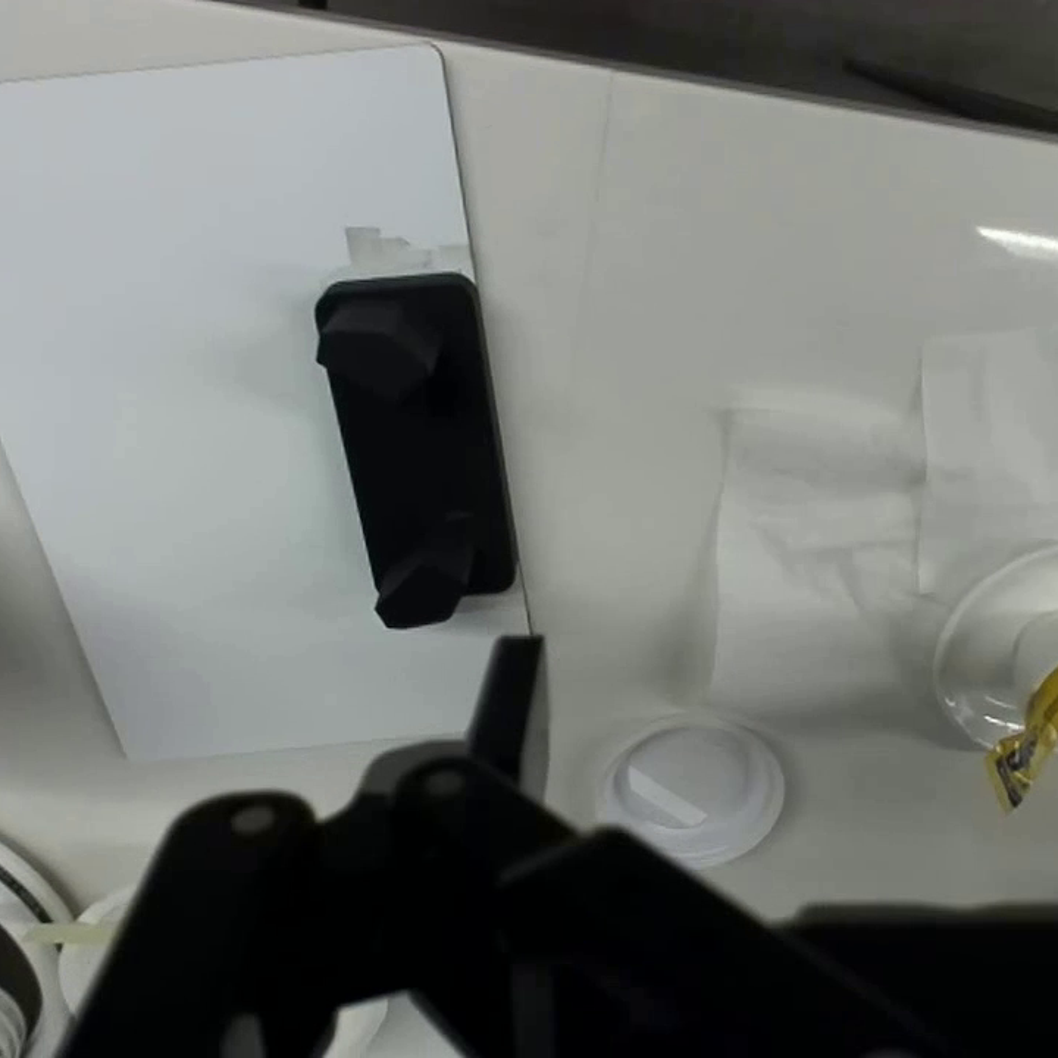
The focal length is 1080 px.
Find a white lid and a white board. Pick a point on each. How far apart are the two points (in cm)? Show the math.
White lid: at (692, 791), depth ≈ 54.5 cm
White board: at (137, 203), depth ≈ 40.6 cm
Offset across the image ≈ 33.4 cm
Depth offset = 54.5 - 40.6 = 13.9 cm
Total distance = √(offset across the image² + depth offset²) = √(33.4² + 13.9²) = 36.2 cm
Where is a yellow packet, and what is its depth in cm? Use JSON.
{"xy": [1019, 754], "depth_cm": 44.1}
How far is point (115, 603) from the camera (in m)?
0.49
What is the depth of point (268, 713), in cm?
51.8
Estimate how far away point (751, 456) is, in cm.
46.2
